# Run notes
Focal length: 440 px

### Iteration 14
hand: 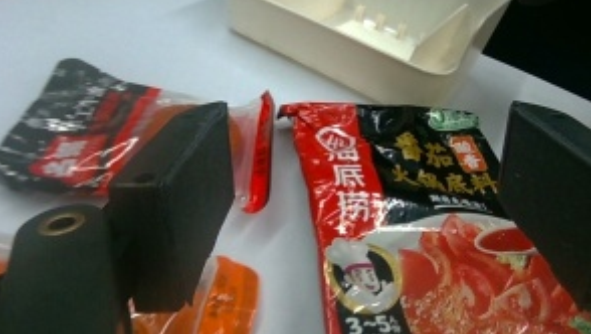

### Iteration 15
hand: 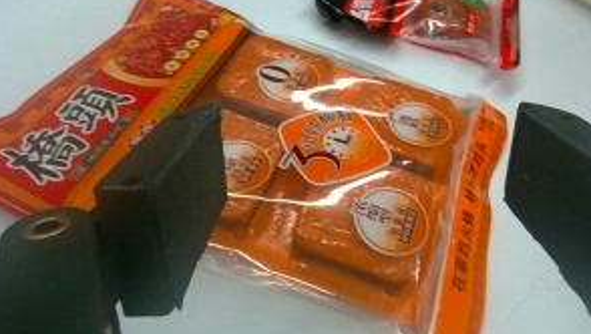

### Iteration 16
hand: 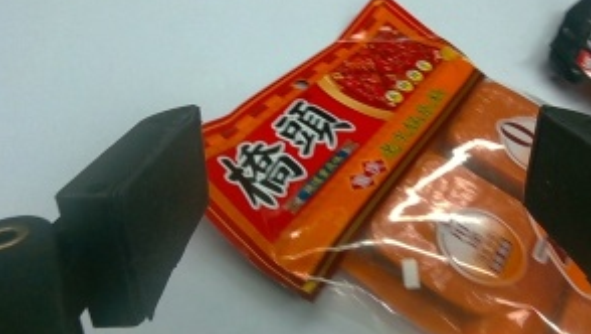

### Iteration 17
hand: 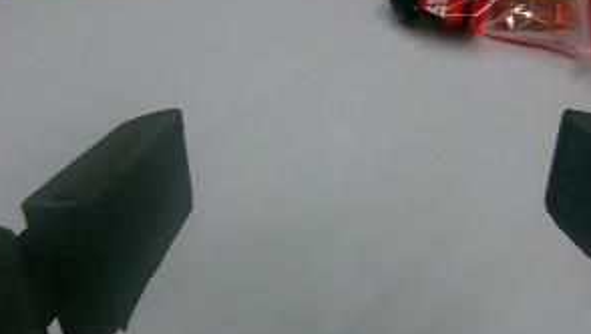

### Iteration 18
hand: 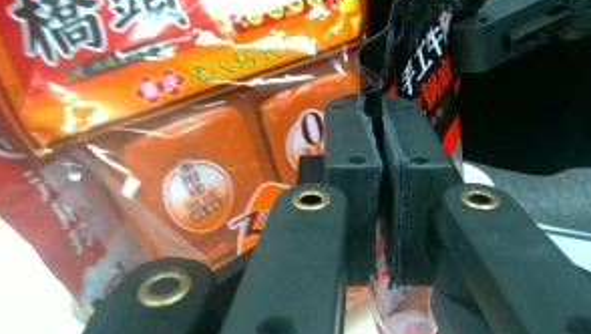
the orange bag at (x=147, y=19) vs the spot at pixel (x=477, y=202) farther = the orange bag at (x=147, y=19)
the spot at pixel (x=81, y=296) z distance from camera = 248mm
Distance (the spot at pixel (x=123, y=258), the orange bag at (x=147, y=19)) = 136mm
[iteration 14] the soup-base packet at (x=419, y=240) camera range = 228mm
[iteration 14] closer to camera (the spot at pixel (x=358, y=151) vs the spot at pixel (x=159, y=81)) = the spot at pixel (x=358, y=151)
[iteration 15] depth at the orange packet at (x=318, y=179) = 212mm
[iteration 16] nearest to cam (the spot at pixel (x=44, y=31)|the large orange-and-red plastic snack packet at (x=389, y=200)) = the large orange-and-red plastic snack packet at (x=389, y=200)
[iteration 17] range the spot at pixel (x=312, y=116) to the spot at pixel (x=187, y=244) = 99mm
